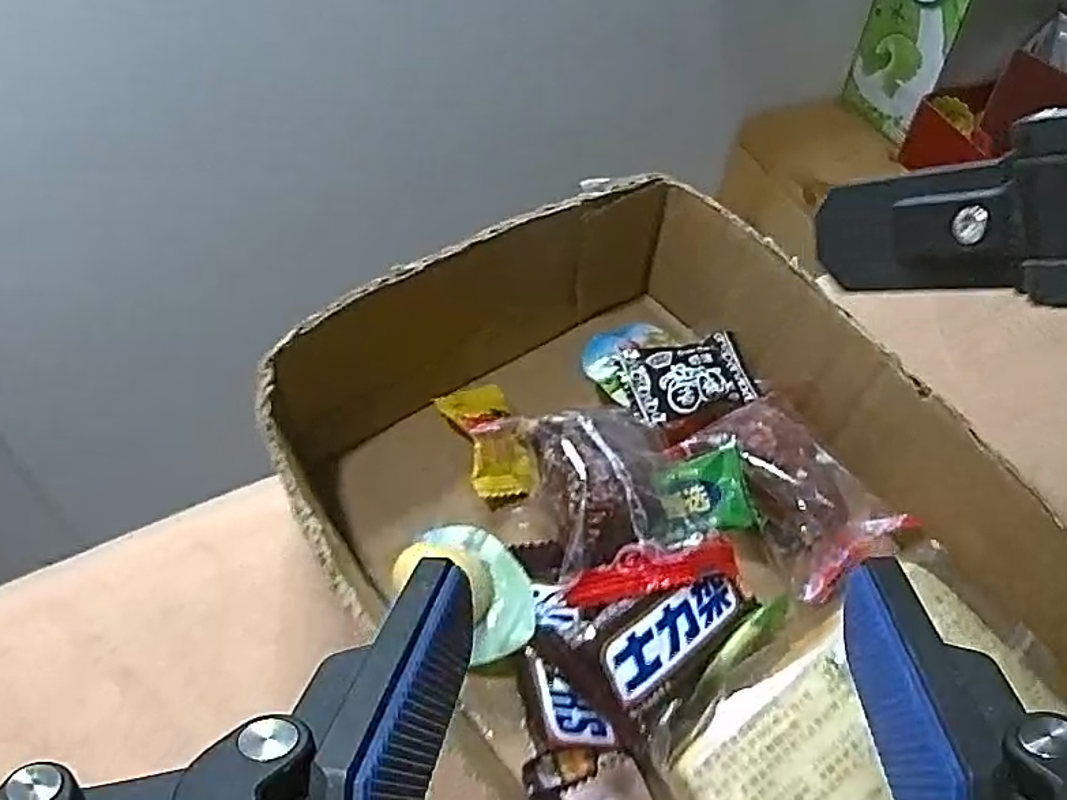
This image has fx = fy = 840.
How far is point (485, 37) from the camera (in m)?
0.625
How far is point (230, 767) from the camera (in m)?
0.069
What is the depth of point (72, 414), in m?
0.650
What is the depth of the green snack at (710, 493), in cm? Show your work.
Real size ≈ 2.5 cm
Endpoints: (665, 505), (746, 484)
Size in pixels = √((746 − 665)² + (505 − 484)²) = 84 px
Depth = focal length × real size / size in pixels = 840 × 2.5 / 84 = 25.0 cm
